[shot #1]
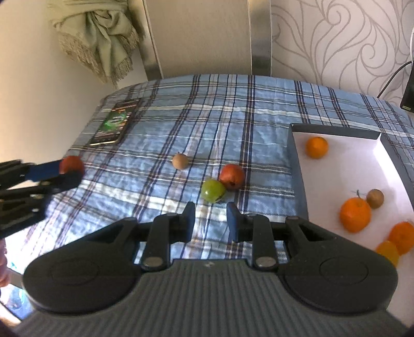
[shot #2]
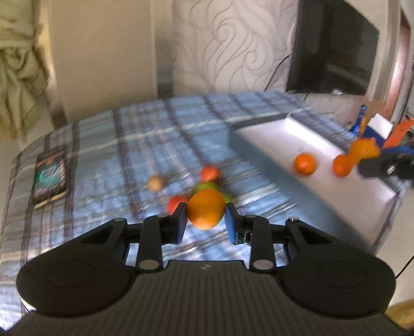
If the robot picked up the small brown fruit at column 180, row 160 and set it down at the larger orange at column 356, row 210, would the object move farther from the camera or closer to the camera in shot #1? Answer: closer
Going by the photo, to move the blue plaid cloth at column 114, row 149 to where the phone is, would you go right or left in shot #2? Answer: left
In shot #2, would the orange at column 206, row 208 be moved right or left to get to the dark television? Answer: right
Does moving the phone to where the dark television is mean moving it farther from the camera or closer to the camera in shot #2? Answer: farther
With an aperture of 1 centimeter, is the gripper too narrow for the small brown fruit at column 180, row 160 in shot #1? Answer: yes
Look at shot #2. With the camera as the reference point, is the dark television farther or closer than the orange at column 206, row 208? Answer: farther
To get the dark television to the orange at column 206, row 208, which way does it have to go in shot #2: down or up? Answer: down
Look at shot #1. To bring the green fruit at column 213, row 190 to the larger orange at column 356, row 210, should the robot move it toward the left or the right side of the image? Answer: right
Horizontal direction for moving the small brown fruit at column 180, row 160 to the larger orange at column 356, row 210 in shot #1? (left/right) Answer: right
